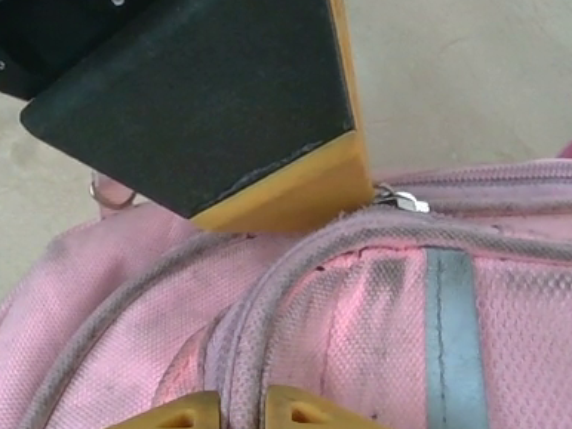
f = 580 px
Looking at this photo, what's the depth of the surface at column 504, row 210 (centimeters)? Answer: 13.1
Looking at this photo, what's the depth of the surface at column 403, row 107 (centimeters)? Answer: 26.9
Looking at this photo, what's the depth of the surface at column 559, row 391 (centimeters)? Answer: 10.7
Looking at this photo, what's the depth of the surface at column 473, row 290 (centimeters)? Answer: 11.2
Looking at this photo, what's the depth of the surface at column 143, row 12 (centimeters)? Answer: 7.7
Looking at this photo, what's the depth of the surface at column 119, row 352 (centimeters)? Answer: 11.6
